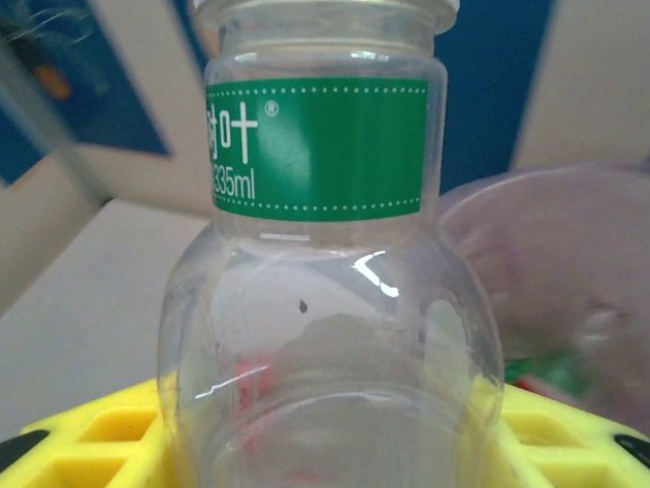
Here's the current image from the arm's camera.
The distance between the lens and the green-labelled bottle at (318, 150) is 7.1 centimeters.
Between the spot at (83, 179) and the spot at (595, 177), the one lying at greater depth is the spot at (83, 179).
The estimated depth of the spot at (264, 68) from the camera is 7.1 centimeters.
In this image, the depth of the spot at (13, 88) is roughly 68.9 centimeters.
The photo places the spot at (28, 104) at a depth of 71.6 centimeters.
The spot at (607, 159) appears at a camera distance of 42.4 centimeters.
